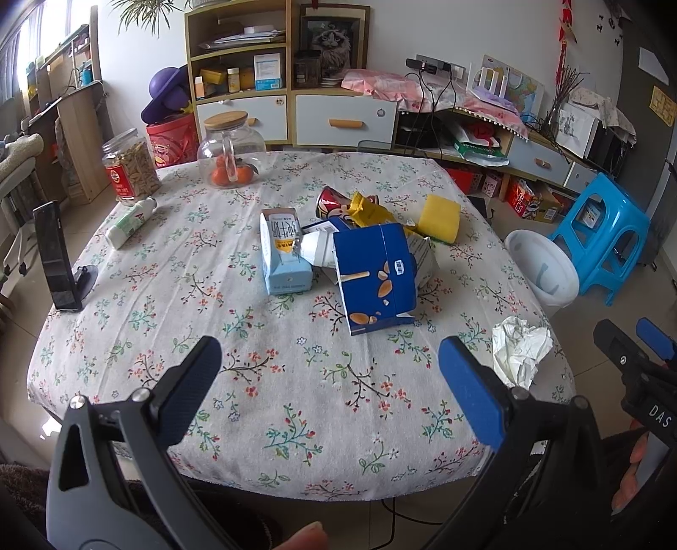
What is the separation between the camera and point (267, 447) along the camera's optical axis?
17.1cm

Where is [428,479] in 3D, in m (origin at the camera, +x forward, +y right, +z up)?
(0.154, 0.086, -0.183)

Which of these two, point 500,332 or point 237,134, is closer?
point 500,332

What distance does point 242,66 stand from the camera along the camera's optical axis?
2.512ft

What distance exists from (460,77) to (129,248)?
4.477ft

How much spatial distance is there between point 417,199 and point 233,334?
1.225ft

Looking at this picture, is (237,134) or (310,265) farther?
(237,134)

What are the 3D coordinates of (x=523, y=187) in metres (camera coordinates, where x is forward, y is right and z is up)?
(0.973, 0.955, 0.384)

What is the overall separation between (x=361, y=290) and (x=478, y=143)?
41.40 inches

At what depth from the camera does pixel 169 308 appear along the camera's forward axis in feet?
0.850

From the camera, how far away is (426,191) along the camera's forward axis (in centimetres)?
46.2

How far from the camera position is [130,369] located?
0.653 feet

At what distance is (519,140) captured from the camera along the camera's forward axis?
814mm

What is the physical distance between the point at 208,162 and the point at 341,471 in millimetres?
477

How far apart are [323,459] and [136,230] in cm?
43.5

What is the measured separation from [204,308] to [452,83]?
1178 mm

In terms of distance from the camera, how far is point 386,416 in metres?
0.195

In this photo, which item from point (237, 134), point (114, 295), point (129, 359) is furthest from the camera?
point (237, 134)

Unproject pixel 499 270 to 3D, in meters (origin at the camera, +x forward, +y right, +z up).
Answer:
(0.323, 0.251, -0.007)

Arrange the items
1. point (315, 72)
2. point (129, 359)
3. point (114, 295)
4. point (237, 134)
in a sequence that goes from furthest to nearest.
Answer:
point (315, 72) > point (237, 134) > point (114, 295) > point (129, 359)

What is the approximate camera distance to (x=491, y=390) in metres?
0.066

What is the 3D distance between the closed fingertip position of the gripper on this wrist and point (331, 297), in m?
0.158

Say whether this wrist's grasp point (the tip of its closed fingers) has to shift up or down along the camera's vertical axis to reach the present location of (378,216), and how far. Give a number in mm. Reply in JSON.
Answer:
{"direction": "up", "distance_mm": 97}

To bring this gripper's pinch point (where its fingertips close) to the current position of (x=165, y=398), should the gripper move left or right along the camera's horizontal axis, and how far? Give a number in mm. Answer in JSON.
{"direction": "left", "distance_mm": 51}

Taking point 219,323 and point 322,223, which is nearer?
point 219,323

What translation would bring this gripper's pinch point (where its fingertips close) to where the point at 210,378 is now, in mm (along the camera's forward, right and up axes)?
(-38, -49, -12)

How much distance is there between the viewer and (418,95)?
0.770m
